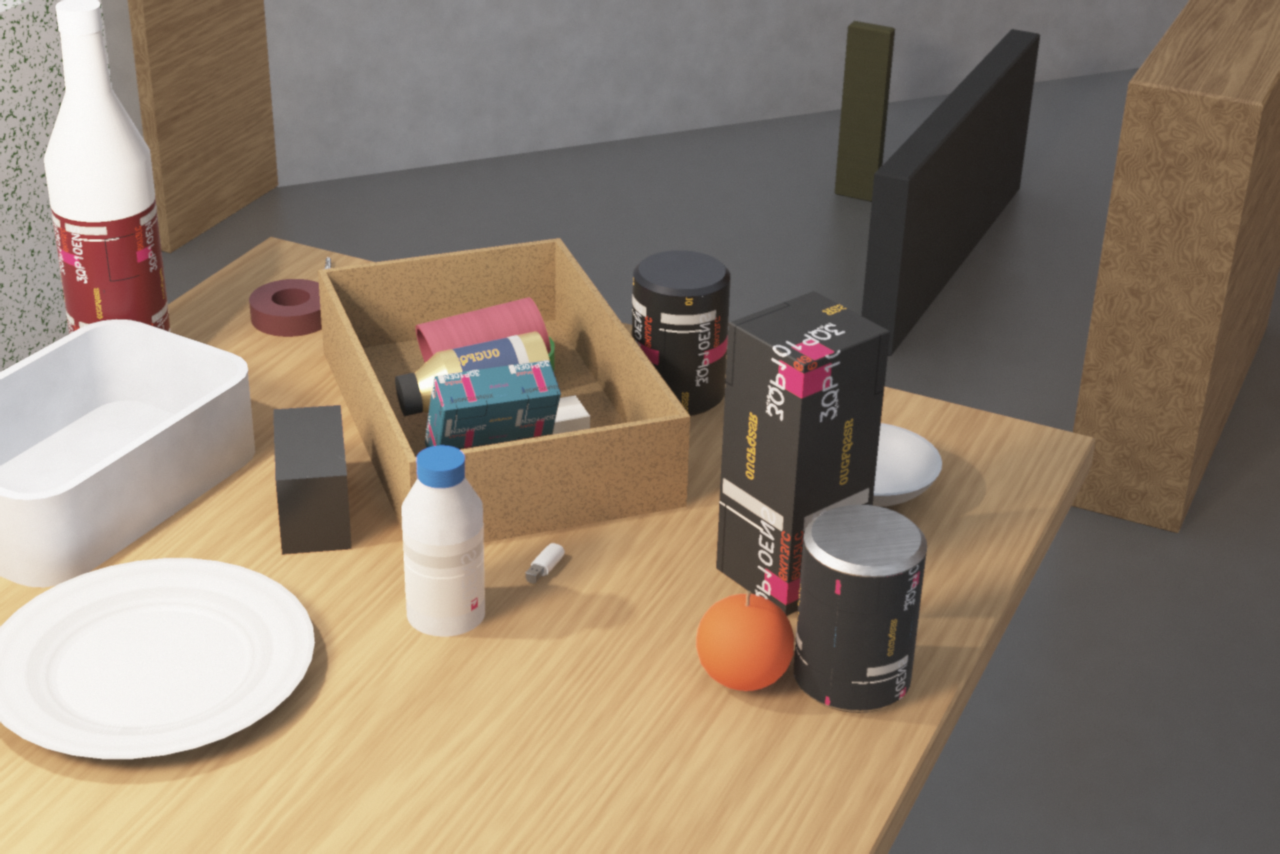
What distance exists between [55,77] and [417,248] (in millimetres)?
2191

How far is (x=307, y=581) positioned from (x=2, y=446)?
275mm

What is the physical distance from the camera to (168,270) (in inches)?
149.01

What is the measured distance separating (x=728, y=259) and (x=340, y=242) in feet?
2.551

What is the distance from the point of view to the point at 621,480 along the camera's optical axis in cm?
136.4

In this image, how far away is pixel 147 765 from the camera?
114.5cm

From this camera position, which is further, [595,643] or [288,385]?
[288,385]

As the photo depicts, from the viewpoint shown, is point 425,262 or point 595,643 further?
point 425,262

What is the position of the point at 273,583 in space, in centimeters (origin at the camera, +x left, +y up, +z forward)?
(24.0, -10.3, 127.8)

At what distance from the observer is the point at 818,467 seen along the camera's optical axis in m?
1.238

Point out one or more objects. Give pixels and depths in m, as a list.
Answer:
- plug [544, 562]: 1.314 m

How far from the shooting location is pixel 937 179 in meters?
3.544

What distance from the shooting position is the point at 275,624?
1246mm

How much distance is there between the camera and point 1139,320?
2933 mm

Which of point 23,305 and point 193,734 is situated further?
point 23,305

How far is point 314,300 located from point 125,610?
42.0 centimetres

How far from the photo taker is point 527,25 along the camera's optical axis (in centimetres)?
417.2

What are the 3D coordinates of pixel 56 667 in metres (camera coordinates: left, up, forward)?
(0.363, -0.150, 1.215)
